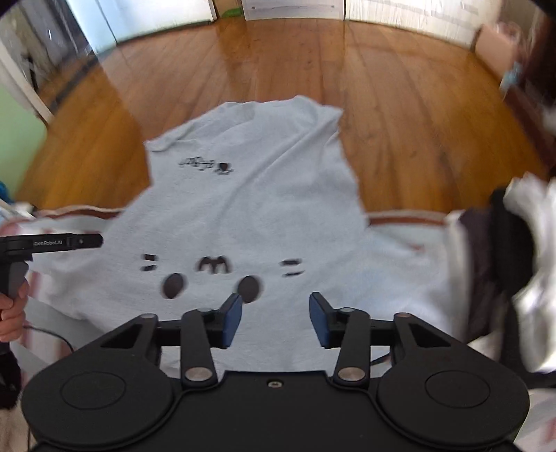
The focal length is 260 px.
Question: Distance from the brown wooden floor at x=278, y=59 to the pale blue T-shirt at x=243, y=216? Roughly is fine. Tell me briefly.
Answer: My estimate is 55 cm.

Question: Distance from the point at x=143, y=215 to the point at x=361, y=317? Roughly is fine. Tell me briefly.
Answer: My estimate is 45 cm.

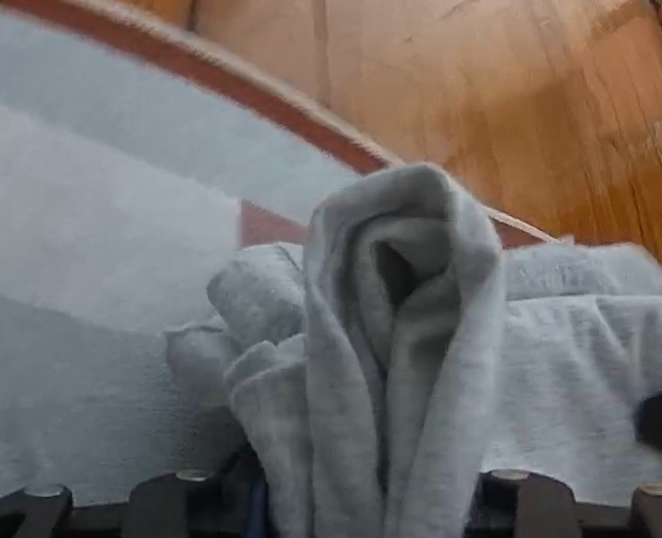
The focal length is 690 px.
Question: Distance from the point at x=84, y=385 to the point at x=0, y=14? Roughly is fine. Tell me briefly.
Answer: My estimate is 11 cm.

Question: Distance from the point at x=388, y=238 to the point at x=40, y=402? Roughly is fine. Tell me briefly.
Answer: My estimate is 8 cm.

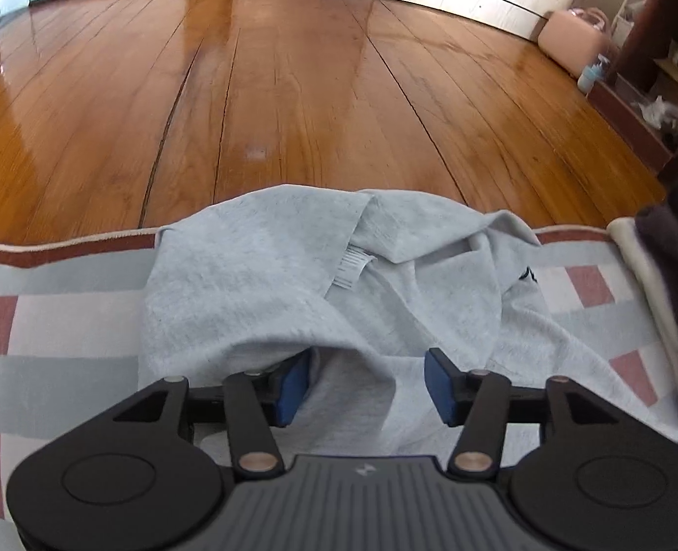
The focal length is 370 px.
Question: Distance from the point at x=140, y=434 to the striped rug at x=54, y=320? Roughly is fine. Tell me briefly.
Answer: My estimate is 20 cm.

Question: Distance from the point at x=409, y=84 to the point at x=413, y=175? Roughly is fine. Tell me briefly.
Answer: My estimate is 24 cm.

